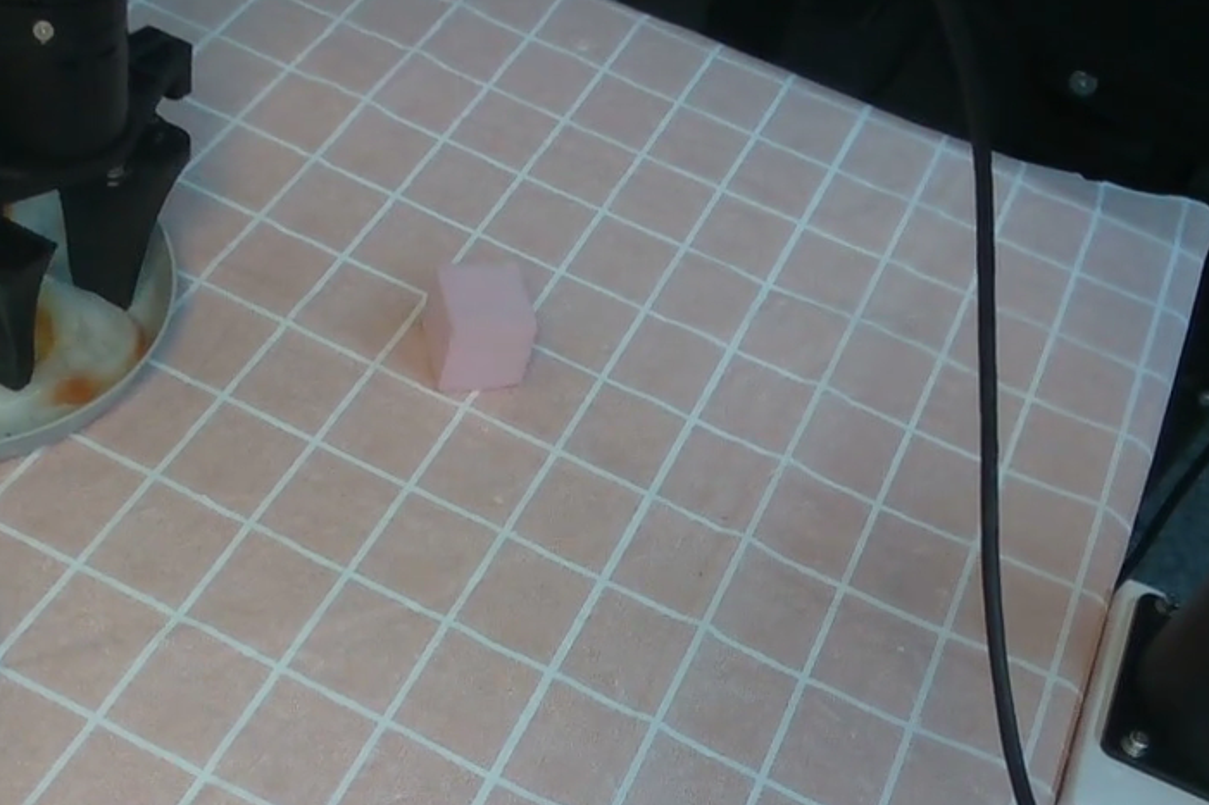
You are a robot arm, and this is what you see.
Is the pink cube at (x=475, y=304) too wide to fit in the gripper, which opens to 0.09 m? Reply YES or NO. Answer: NO
Taking the egg as the fixed target, in which direction, right or left, must the pink cube at (x=475, y=304) travel within the frame? Answer: left
